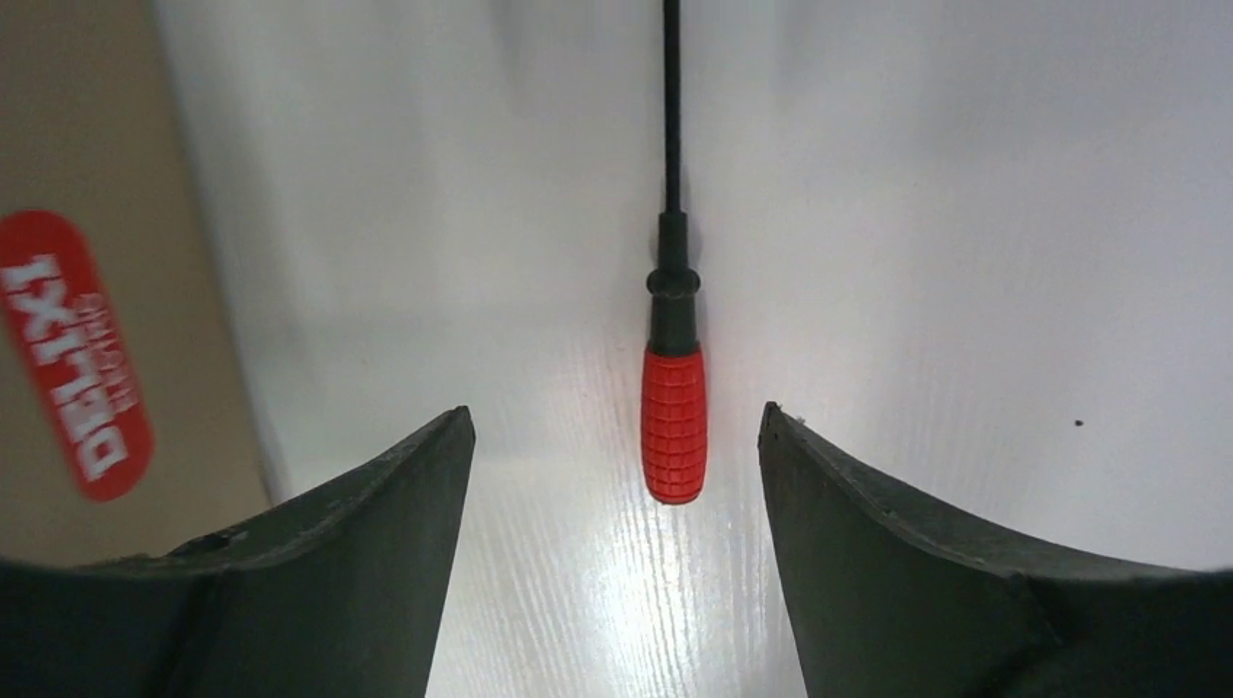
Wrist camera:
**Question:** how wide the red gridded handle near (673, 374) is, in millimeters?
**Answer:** 21 millimeters

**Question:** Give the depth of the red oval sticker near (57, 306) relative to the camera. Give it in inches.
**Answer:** 5.8 inches

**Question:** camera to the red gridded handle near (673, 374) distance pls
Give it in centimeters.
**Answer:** 19.4 centimeters

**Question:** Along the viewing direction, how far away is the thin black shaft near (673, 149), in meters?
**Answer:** 0.177 meters

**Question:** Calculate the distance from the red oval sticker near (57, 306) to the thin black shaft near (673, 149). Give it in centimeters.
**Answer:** 15.9 centimeters

